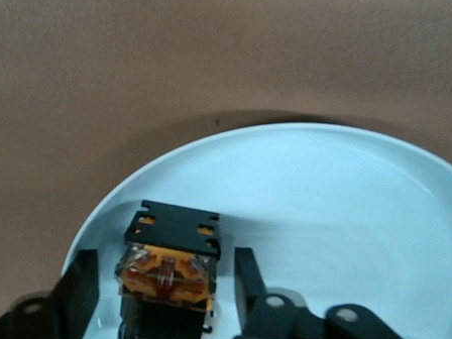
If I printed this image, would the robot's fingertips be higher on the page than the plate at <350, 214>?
no

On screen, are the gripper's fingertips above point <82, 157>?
no

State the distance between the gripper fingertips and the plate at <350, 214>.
roughly 7.8 centimeters

